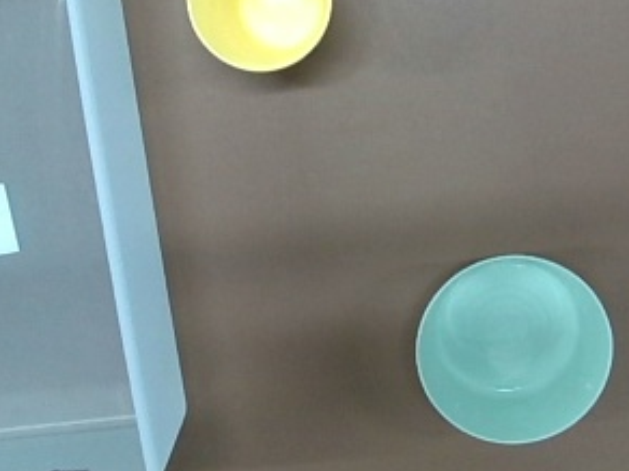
By my estimate, point 483,115 is 51.8 cm from the camera.
In camera coordinates, point 212,147 has a depth of 54.0 cm.
Measured from the camera, point 59,170 is 55.1 cm away.
From the lens, point 166,411 is about 52.4 cm away.
Point 543,198 lies at roughly 52.7 cm from the camera.
Along the camera's viewing axis, point 502,177 is 52.6 cm out.
